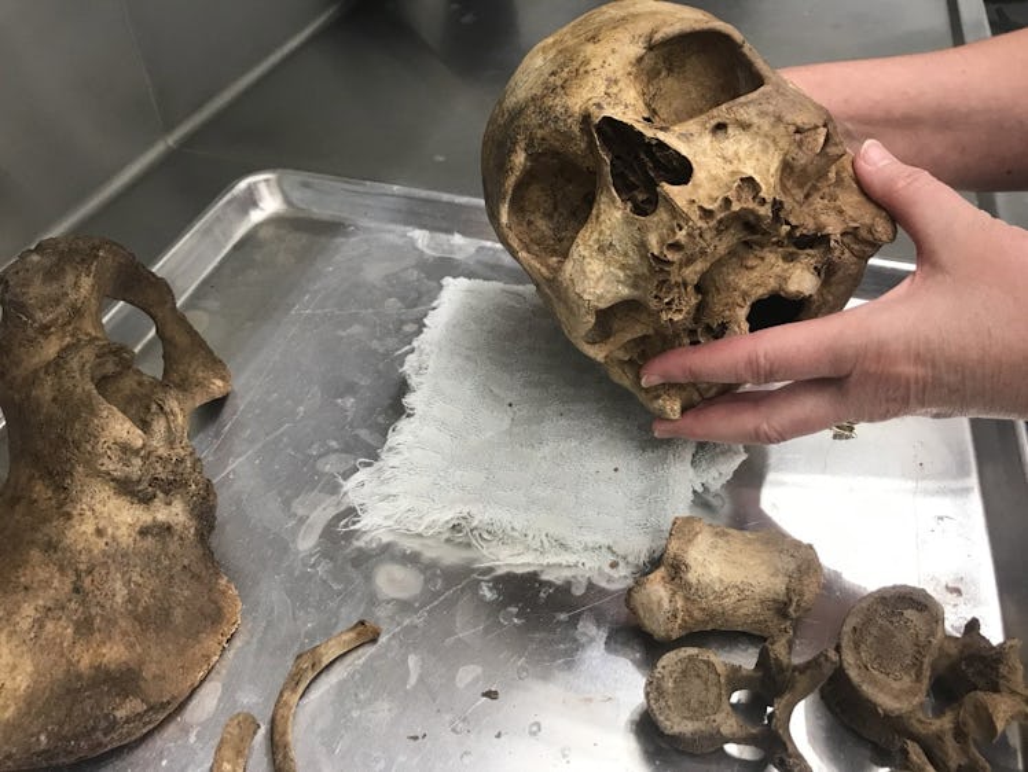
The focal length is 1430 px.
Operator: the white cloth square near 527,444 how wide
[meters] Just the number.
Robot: 0.108
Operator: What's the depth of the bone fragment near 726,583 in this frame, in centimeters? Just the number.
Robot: 45.1
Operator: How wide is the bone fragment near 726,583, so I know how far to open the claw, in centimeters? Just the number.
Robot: 3.3
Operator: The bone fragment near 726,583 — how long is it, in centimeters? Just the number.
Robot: 6.1
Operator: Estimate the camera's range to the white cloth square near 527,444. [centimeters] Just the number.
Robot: 51.3
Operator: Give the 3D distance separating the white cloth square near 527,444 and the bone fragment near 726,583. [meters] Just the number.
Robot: 0.097
